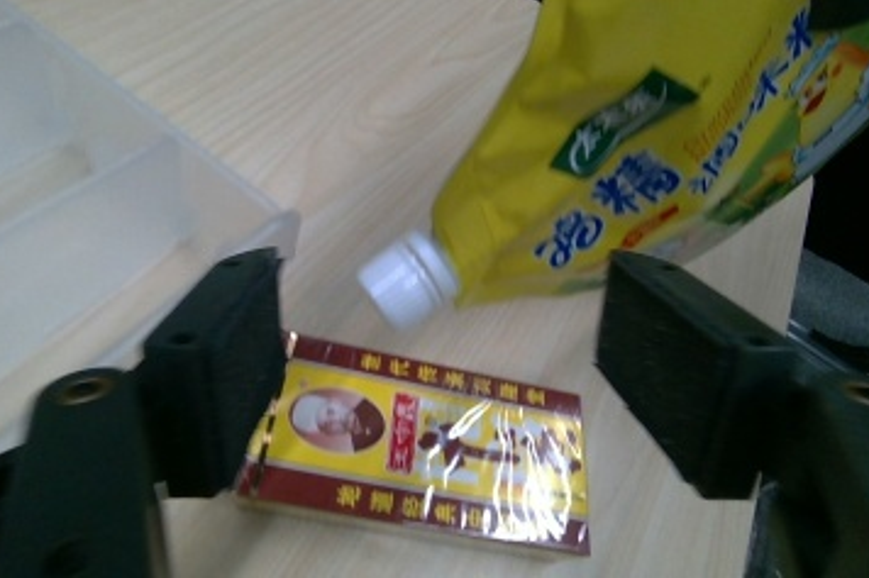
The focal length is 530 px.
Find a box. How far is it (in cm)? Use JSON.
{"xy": [403, 442], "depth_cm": 18.4}
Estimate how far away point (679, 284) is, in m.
0.089
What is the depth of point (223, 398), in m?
0.074
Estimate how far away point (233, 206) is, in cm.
19.8
